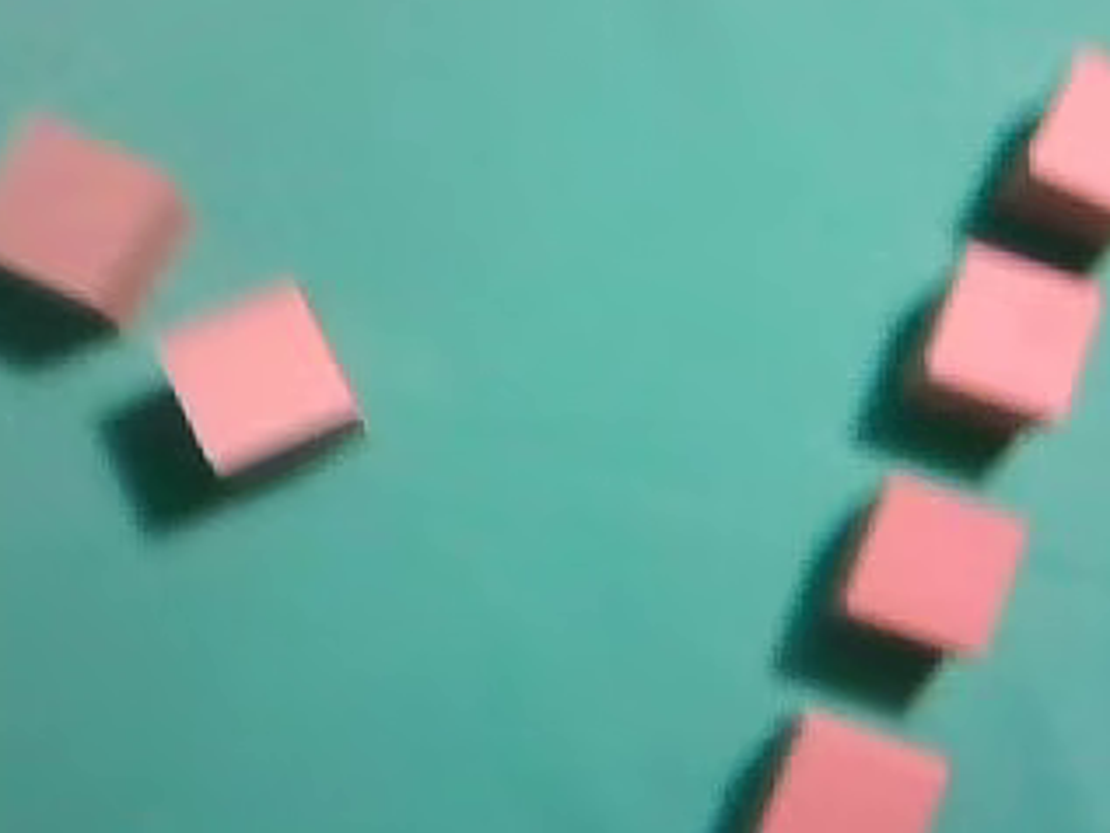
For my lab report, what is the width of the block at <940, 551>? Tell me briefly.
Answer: The estimated width of the block at <940, 551> is 1.3 inches.
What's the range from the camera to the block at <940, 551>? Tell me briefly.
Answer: The estimated depth of the block at <940, 551> from the camera is 13.7 inches.
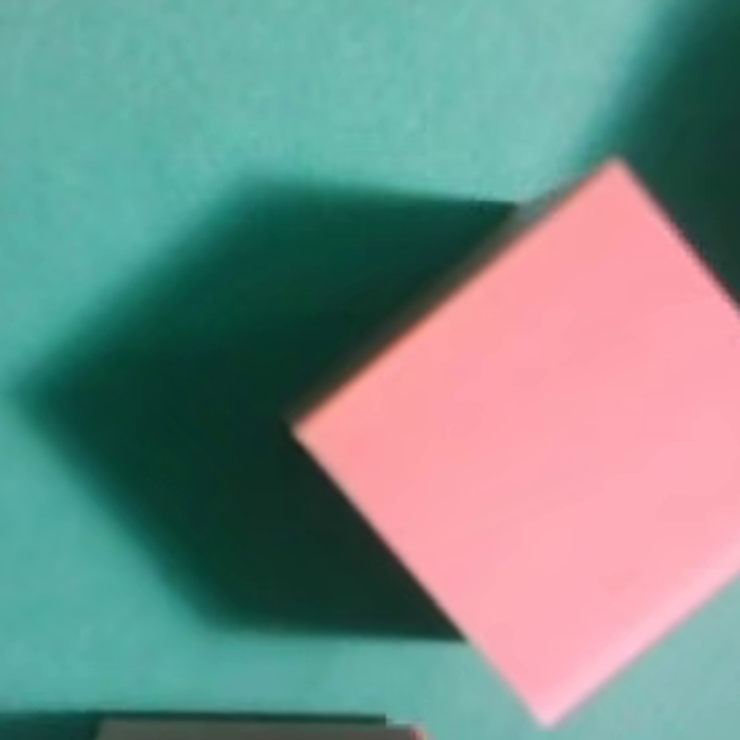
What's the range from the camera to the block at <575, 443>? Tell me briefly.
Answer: The estimated depth of the block at <575, 443> from the camera is 3.8 inches.
